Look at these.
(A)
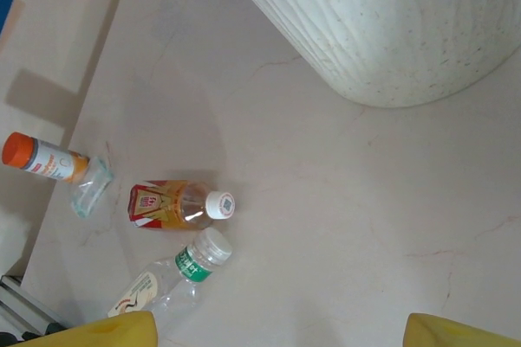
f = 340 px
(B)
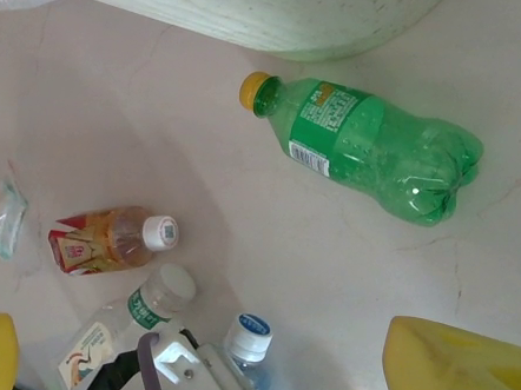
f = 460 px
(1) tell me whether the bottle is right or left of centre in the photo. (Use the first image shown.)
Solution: left
